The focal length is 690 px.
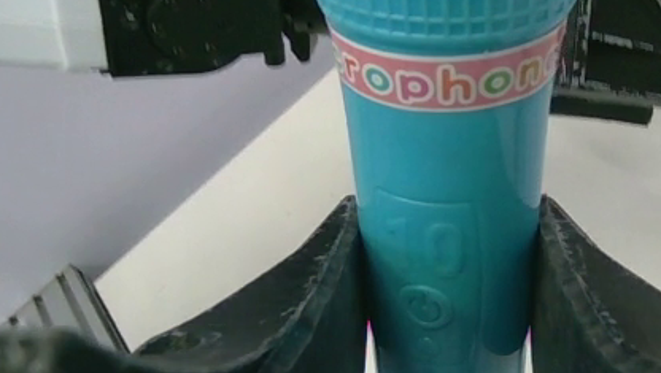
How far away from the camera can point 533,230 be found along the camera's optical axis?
116mm

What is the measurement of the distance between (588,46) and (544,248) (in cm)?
19.9

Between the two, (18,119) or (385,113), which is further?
(18,119)

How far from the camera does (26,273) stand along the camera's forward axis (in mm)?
811

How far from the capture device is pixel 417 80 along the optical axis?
9.3cm

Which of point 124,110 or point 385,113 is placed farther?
point 124,110

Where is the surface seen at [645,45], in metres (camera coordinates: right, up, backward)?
(0.138, 0.062, -0.279)

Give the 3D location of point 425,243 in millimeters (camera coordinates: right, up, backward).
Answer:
(15, -9, -110)

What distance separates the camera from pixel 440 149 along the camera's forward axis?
9.9 centimetres

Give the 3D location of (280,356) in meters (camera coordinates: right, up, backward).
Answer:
(-0.005, -0.017, -0.073)

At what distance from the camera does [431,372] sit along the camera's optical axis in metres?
0.126

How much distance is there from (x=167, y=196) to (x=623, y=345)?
0.802 m

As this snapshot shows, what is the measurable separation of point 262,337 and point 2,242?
0.777 m

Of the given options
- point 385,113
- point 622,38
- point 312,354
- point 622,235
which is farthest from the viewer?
point 622,235

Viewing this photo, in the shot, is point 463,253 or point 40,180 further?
point 40,180

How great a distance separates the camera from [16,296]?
2.684ft

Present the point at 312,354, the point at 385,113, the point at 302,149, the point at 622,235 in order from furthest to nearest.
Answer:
the point at 302,149 → the point at 622,235 → the point at 385,113 → the point at 312,354

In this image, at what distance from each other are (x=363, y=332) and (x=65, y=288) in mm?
728

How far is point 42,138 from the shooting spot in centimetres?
75.3

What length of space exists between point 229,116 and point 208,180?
7.9cm

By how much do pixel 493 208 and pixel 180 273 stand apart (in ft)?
2.035

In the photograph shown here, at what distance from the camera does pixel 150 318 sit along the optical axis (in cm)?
67.9

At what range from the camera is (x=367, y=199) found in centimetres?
11.4
